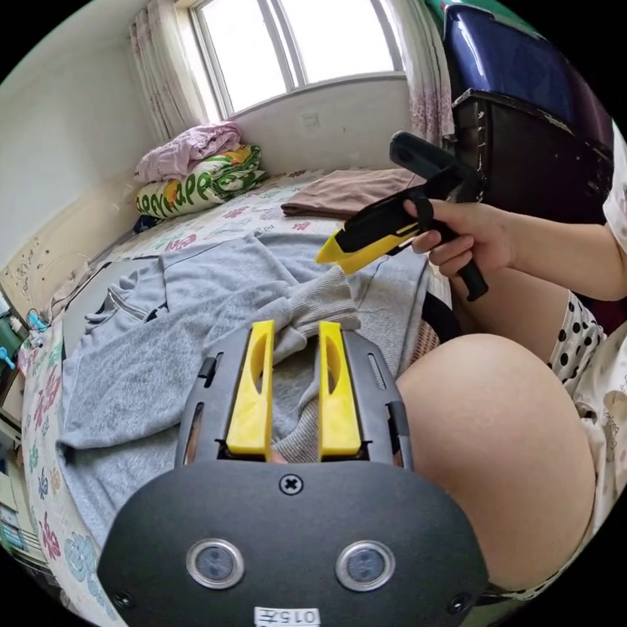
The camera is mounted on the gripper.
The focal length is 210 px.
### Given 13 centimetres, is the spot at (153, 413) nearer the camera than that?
Nope

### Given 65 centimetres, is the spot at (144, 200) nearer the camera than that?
Nope

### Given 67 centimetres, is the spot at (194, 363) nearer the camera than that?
Yep

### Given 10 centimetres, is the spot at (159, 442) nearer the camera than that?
Nope

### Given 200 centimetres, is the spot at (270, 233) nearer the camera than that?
Yep

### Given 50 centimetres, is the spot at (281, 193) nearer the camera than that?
Nope

